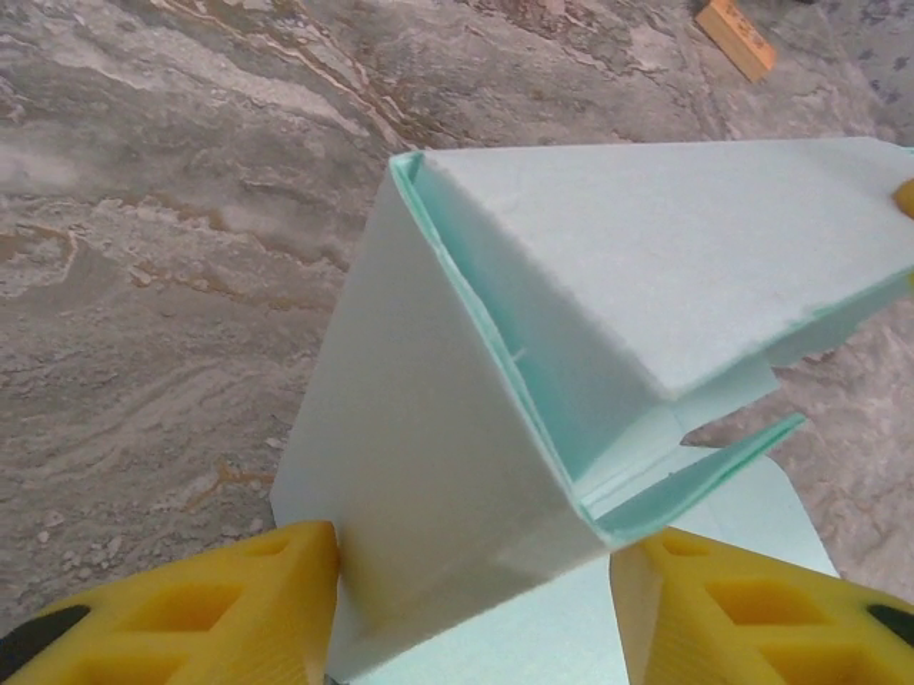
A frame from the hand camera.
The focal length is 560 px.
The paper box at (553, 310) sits 56mm from the gripper's fingertips.
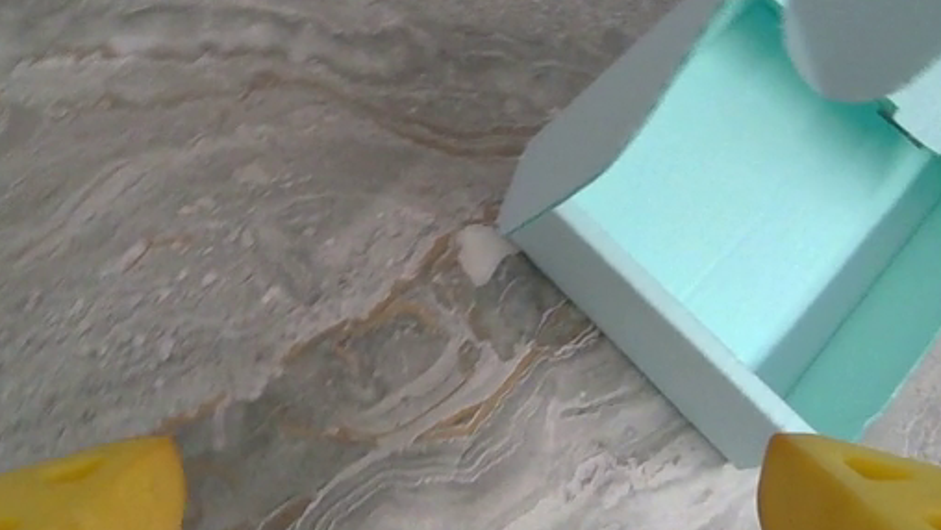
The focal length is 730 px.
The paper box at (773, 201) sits 192mm from the gripper's fingertips.
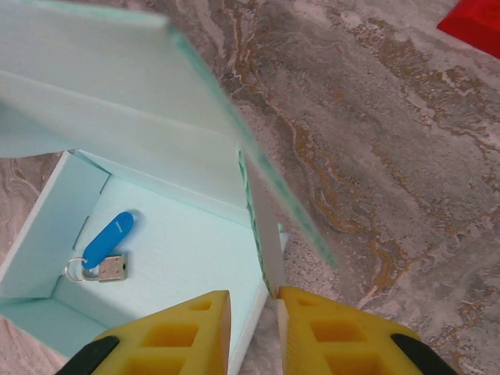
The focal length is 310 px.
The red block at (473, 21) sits 229mm from the gripper's fingertips.
